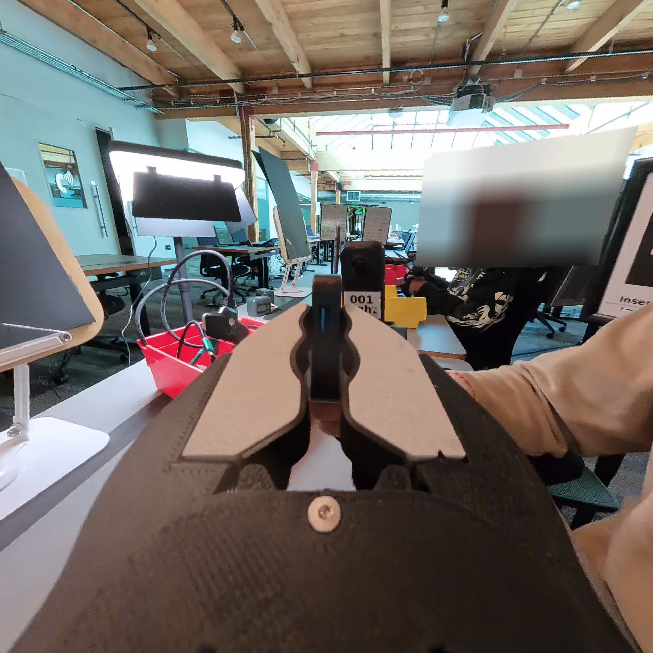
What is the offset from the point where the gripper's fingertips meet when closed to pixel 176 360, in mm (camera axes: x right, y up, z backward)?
(-232, -62, -279)

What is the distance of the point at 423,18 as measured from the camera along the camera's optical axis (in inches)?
129.17

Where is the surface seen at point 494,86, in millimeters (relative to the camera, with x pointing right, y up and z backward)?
(2371, 3394, -3870)

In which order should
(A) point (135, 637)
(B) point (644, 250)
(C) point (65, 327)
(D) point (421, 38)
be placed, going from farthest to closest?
(D) point (421, 38) → (B) point (644, 250) → (C) point (65, 327) → (A) point (135, 637)

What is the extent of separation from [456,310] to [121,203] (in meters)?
5.791

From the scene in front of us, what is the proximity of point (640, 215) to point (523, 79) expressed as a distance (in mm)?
5104

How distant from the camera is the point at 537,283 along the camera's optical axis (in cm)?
93.9

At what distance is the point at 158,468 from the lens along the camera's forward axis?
6.0cm

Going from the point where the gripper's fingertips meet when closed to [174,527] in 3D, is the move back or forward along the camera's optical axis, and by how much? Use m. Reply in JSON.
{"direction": "back", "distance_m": 0.097}

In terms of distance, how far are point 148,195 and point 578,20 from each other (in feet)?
17.542

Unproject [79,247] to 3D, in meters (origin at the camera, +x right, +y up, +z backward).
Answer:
(-3.814, 1.214, -4.223)

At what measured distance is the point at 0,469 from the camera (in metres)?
0.334

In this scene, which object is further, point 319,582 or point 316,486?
point 316,486

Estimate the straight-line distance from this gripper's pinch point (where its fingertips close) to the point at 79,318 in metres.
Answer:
0.413

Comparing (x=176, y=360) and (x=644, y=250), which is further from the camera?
(x=644, y=250)

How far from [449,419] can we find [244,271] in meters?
4.183

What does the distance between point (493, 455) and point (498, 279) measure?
1087 mm

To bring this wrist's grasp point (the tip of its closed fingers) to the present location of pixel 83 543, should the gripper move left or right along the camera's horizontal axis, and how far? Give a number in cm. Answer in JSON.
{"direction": "left", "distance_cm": 4.3}

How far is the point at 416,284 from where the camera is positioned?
1080 mm

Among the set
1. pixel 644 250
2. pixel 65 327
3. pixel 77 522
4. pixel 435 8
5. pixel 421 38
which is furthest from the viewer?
pixel 421 38

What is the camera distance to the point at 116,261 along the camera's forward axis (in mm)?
1885

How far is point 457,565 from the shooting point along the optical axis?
0.144ft

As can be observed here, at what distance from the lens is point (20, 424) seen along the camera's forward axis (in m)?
0.378

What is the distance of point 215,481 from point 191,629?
23 millimetres

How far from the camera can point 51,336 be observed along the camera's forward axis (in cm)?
33.2

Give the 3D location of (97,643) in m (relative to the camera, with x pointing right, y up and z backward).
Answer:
(-0.031, -0.042, -0.037)

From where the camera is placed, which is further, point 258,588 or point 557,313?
point 557,313
